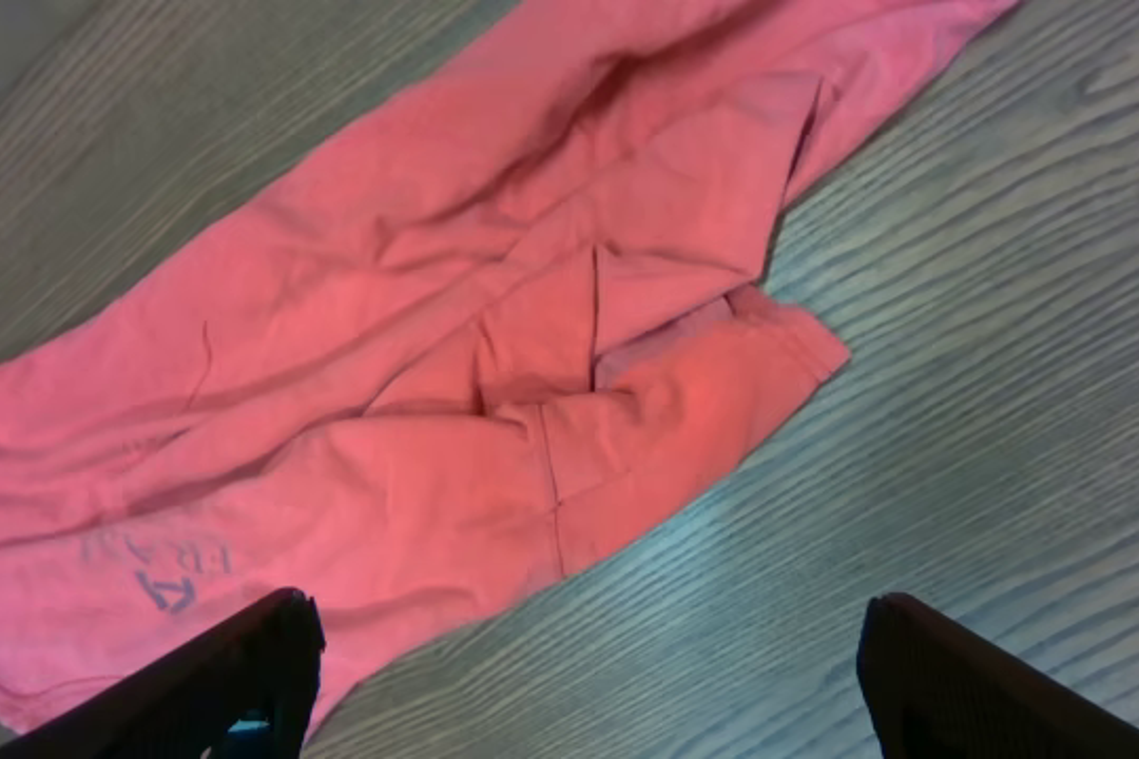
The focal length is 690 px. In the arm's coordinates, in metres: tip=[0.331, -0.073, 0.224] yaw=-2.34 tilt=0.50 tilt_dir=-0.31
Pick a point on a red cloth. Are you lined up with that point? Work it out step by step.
Red cloth: pixel (456, 359)
Spot straight below the gripper: (706, 462)
Offset right in the picture ≈ -0.126 m
Offset up in the picture ≈ 0.048 m
Picture right, in the arm's axes = (cos(yaw), sin(yaw)) = (cos(-2.34), sin(-2.34)) = (-0.696, -0.718)
Picture up, in the arm's axes = (-sin(yaw), cos(yaw)) = (0.718, -0.696)
Move = offset right × picture right + offset up × picture up = -0.126 × (-0.696, -0.718) + 0.048 × (0.718, -0.696) = (0.122, 0.057) m
Target = tip + move = (0.331, -0.073) + (0.122, 0.057) = (0.453, -0.016) m
Length of the move = √(0.122² + 0.057²) = 0.135 m
Lined up (within 0.02 m)? 0.135 ≥ 0.02, so no
